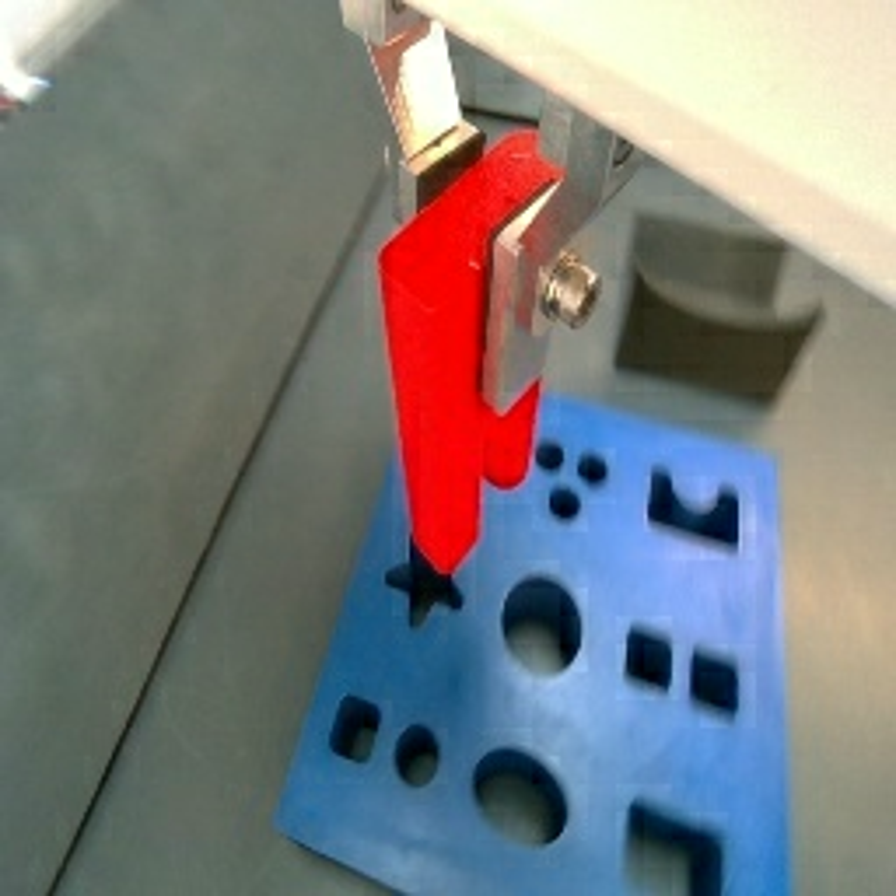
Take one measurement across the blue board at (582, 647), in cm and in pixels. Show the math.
True size ≈ 23.5 cm
Endpoints: (334, 647), (782, 647)
Size in the image = 782 - 334 = 448 px
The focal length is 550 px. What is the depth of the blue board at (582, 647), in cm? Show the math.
Depth = focal length · true size / size in the image = 550 · 23.5 / 448 = 28.9 cm
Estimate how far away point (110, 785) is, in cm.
31.8
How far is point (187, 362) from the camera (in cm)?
38.2
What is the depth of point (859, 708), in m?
0.313
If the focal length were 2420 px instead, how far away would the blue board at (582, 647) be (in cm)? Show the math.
Depth = focal length · true size / size in the image = 2420 · 23.5 / 448 = 126.9 cm
